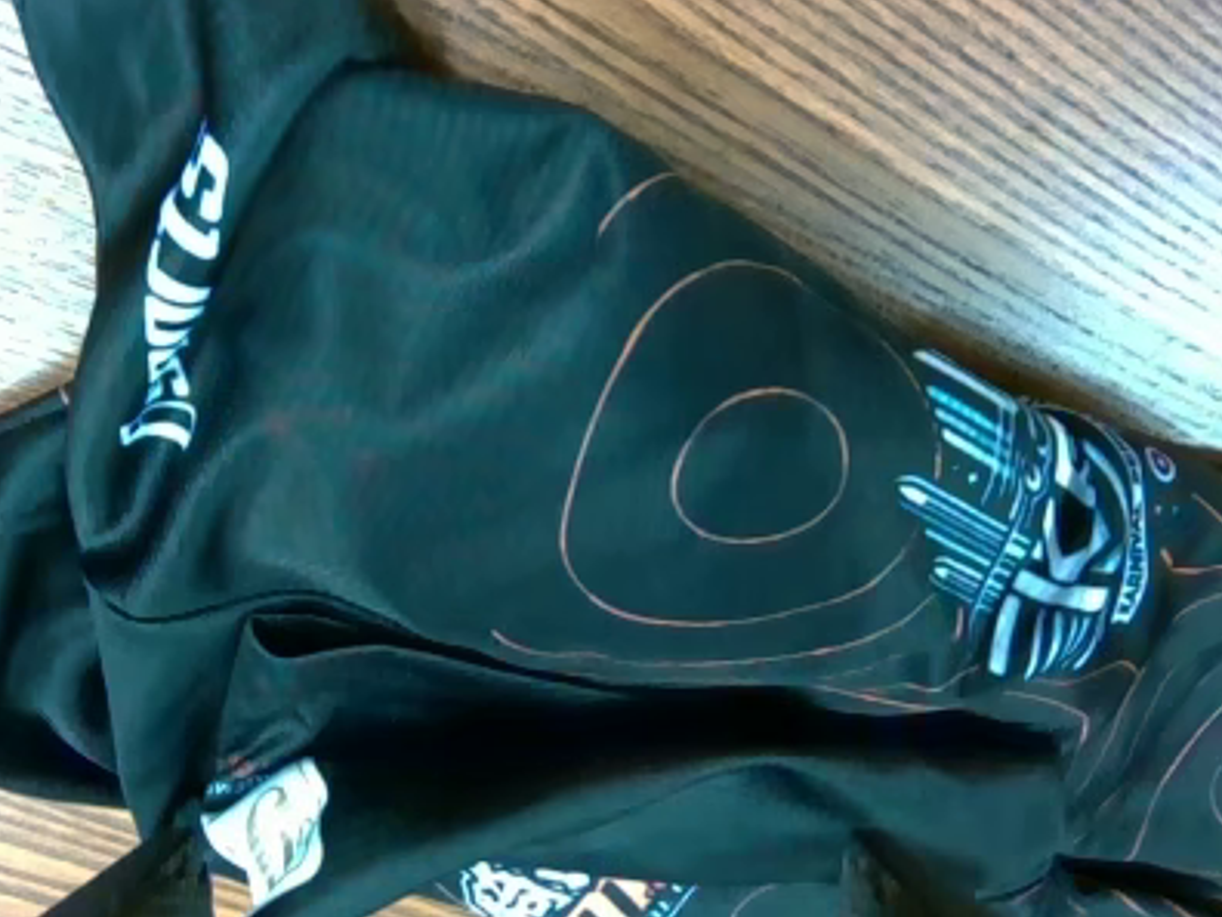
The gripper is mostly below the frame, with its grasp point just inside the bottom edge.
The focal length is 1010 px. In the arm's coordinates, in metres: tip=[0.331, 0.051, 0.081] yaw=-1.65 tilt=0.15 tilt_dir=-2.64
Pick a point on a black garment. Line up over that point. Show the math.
Black garment: pixel (507, 517)
Where the gripper would land: (492, 506)
Gap right in the picture ≈ 0.002 m
Gap up in the picture ≈ -0.003 m
Picture right, in the arm's axes = (cos(yaw), sin(yaw)) = (cos(-1.65), sin(-1.65)) = (-0.079, -0.997)
Picture up, in the arm's axes = (-sin(yaw), cos(yaw)) = (0.997, -0.079)
Move = gap right * picture right + gap up * picture up = 0.002 * (-0.079, -0.997) + (-0.003) * (0.997, -0.079) = (-0.003, -0.002) m
Goal = tip + move = (0.331, 0.051) + (-0.003, -0.002) = (0.328, 0.049) m
Length of the move = sqrt((-0.003)^2 + (-0.002)^2) = 0.004 m
Lined up already (within 0.02 m)? 0.004 < 0.02, so yes
